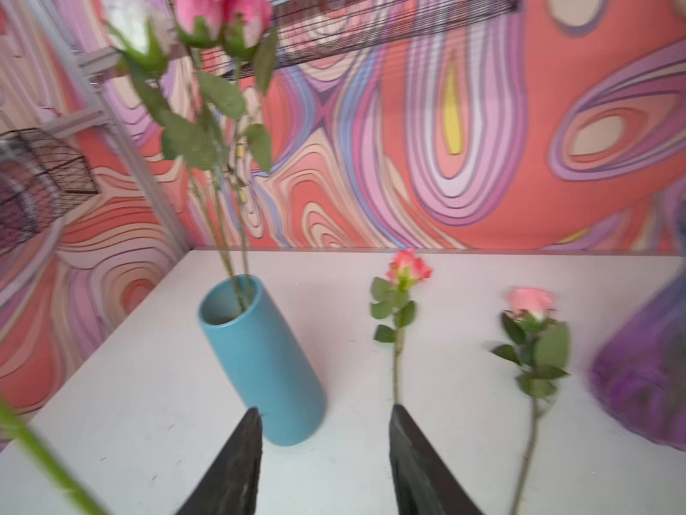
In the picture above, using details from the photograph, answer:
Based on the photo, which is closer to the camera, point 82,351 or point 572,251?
point 572,251

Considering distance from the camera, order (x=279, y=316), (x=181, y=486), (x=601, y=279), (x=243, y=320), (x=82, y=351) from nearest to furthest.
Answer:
(x=243, y=320) < (x=279, y=316) < (x=181, y=486) < (x=601, y=279) < (x=82, y=351)

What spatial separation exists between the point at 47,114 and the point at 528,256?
982mm

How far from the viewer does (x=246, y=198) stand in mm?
710

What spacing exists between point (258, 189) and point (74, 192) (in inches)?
14.47

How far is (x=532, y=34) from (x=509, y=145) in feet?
0.459

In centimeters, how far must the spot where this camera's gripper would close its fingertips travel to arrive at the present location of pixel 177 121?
25.1

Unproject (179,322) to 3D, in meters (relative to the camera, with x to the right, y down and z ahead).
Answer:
(-0.356, 0.131, 0.599)

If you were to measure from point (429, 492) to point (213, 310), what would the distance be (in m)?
0.283

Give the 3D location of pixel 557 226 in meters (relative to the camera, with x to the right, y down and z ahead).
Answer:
(0.383, -0.052, 0.552)

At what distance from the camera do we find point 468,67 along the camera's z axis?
45.4 centimetres

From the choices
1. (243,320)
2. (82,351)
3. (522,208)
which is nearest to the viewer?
(243,320)

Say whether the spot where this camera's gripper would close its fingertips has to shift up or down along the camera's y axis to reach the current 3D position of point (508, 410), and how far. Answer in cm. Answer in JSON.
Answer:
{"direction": "down", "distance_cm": 12.4}

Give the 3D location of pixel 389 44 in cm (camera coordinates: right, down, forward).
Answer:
(7.2, -31.3, 45.9)

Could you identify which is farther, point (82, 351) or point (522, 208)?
point (82, 351)

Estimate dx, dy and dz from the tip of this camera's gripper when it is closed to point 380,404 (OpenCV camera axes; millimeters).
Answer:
(58, 137, 304)

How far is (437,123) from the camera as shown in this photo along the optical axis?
1.666 feet

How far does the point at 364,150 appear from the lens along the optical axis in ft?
1.855

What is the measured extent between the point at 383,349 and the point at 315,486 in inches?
7.61

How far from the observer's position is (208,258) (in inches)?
30.30

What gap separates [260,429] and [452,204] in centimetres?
56.5

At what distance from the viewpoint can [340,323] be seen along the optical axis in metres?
0.513

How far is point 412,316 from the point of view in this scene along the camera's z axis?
48.0cm

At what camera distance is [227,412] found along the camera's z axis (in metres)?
0.426

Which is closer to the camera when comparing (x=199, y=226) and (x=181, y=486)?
(x=181, y=486)

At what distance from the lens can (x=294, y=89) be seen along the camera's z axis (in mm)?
534

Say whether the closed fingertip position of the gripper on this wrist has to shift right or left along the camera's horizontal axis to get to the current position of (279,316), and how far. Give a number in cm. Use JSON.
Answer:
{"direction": "left", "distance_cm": 6.1}
